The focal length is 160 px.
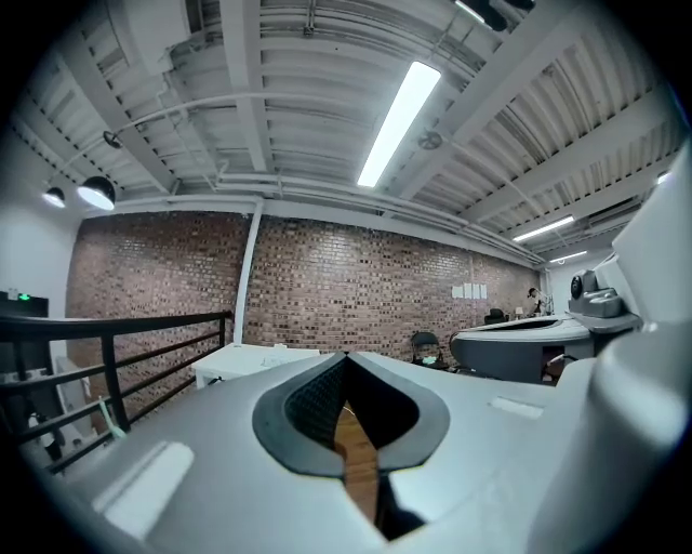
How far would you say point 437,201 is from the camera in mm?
2541

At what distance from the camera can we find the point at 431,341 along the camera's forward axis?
2229mm

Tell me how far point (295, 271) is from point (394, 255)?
1.49m

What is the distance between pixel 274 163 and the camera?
1834 millimetres

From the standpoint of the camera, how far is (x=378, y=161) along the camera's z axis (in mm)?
1224

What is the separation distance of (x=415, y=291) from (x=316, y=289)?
1541 millimetres

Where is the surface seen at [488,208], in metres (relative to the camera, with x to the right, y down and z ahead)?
(2.389, -1.136, 2.142)

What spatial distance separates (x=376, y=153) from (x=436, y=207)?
6.989ft

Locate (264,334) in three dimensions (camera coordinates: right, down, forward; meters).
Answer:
(-1.036, 0.749, 1.850)

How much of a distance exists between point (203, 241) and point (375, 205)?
8.102 ft

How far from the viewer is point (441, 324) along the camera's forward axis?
2501 millimetres

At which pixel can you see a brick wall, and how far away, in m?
(357,280), 2.266 m

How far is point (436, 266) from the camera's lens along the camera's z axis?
2.67 metres

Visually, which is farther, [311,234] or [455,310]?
[455,310]

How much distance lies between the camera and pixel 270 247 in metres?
2.06

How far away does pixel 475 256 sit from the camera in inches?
118.85

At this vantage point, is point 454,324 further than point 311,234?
Yes

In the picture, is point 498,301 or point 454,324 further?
point 498,301
